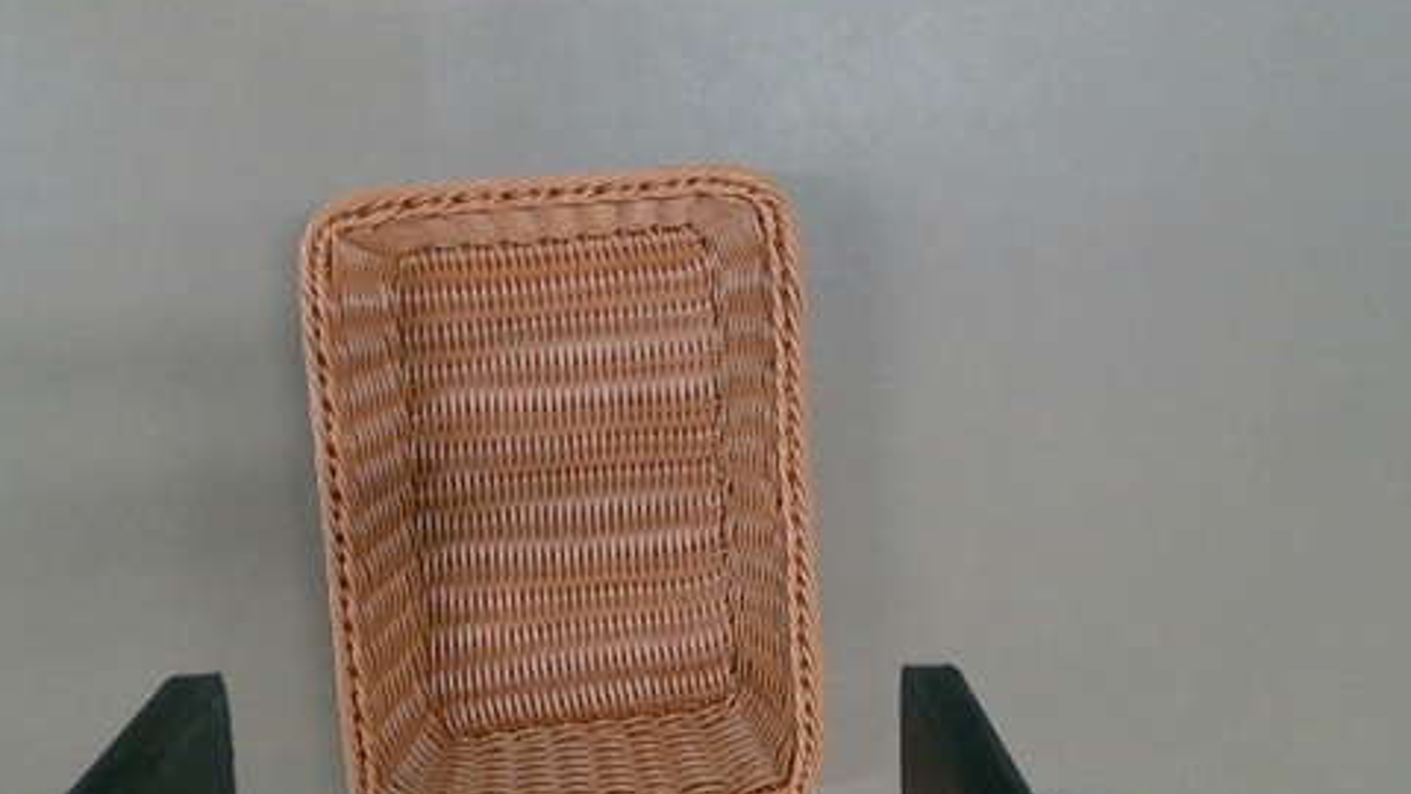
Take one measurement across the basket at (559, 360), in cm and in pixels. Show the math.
Actual size ≈ 24.1 cm
Opposite edges: (328, 525), (805, 490)
Size in the image = √((805 − 328)² + (525 − 490)²) = 478 px
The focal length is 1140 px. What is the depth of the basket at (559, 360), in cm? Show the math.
Depth = focal length × actual size / size in the image = 1140 × 24.1 / 478 = 57.5 cm
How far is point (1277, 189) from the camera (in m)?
0.621
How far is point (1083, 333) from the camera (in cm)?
62.7
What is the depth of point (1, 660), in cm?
63.2
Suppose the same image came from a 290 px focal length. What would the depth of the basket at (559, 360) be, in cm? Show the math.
Depth = focal length × actual size / size in the image = 290 × 24.1 / 478 = 14.6 cm
